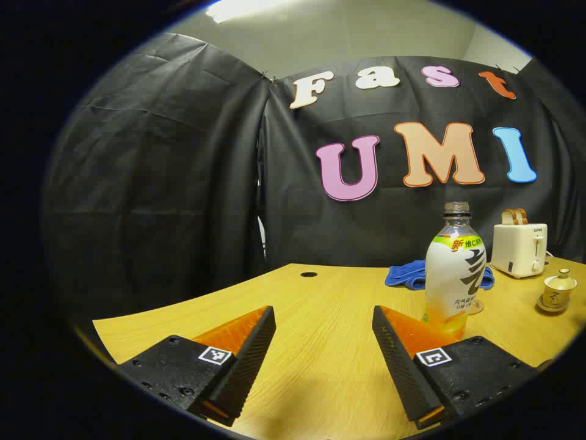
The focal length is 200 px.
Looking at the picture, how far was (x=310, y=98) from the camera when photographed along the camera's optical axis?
0.977m

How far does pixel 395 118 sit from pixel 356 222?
596 millimetres

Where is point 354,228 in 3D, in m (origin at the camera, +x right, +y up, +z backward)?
(0.272, -0.042, -0.837)

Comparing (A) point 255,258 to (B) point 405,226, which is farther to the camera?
(A) point 255,258

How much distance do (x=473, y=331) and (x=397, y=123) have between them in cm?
92.0

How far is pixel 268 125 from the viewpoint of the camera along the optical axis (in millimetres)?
993

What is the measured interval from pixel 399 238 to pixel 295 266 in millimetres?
470

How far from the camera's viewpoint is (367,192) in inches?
31.60

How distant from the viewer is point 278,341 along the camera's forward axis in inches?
9.90

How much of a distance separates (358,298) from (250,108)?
1186 millimetres

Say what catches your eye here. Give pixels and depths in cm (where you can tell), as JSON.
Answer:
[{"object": "capless water bottle", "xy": [455, 274]}, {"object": "wooden table", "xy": [328, 366], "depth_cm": 17.7}, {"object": "teacup", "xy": [558, 288]}]

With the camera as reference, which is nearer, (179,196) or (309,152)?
(179,196)

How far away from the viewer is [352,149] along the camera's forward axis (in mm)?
843

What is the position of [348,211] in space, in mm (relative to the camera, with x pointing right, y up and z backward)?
(248, 46, -856)

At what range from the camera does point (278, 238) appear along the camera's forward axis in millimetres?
925

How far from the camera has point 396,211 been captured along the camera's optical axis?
735mm

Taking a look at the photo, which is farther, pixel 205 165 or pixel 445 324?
pixel 205 165

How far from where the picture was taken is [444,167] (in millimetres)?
603
